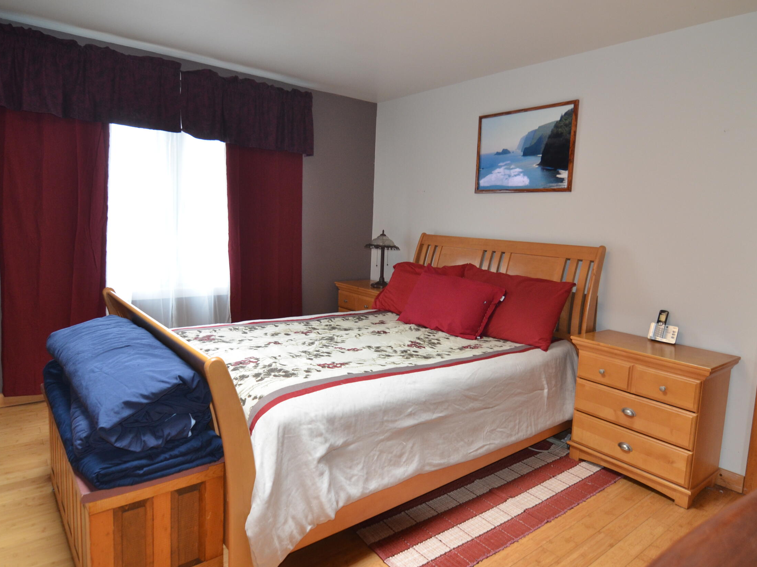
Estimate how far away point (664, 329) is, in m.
2.490
